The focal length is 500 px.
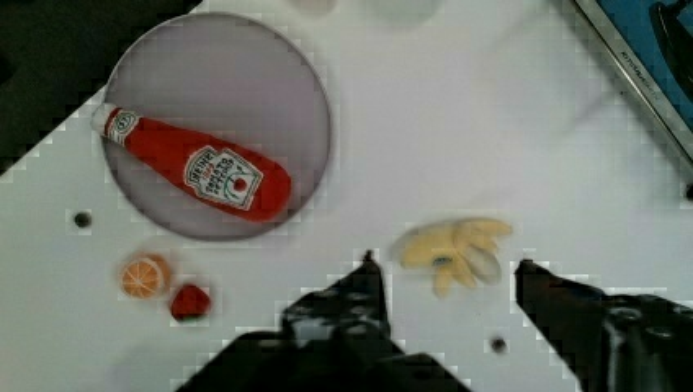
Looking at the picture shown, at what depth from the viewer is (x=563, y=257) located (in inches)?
22.94

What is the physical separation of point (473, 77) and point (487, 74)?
17mm

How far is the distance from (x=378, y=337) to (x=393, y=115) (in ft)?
1.616

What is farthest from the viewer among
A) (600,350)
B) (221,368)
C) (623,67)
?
(623,67)

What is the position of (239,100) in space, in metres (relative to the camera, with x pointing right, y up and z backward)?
(-0.131, 0.103, -0.579)

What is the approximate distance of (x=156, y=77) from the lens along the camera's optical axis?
1.851 feet

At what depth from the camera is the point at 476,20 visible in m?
0.585

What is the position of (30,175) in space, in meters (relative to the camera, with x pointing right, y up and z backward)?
(-0.376, 0.017, -0.588)

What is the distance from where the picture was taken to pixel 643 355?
11.2cm

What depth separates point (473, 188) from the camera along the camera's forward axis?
0.583 metres

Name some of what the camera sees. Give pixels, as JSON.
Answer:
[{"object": "toaster oven", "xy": [646, 56]}]

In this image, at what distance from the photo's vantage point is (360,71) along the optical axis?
589mm

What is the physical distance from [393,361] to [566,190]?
0.549m

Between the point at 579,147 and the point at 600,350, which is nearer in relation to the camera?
the point at 600,350

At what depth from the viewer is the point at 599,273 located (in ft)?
1.916

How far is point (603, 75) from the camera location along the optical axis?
58.4 cm

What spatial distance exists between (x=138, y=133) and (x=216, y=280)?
0.616 ft

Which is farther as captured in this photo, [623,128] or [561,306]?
[623,128]
